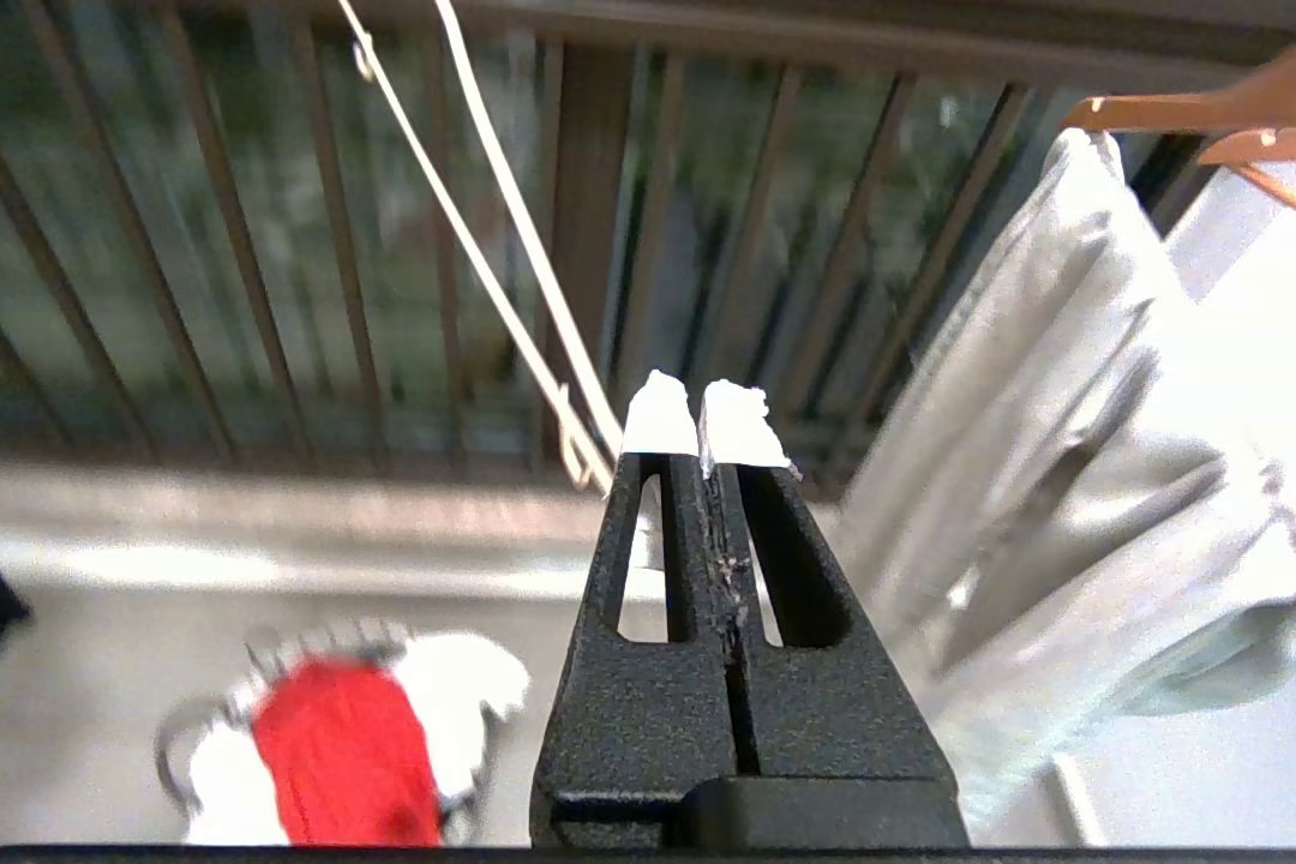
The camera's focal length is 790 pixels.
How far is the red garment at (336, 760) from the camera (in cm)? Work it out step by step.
Actual size: about 19.5 cm
Endpoints: (271, 773), (427, 742)
Size in the image = sqrt((427 - 271)^2 + (773 - 742)^2) = 159 px
Depth = focal length * actual size / size in the image = 790 * 19.5 / 159 = 96.9 cm
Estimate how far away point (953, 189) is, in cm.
100.3
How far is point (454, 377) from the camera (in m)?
1.25
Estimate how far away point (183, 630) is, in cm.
148.9
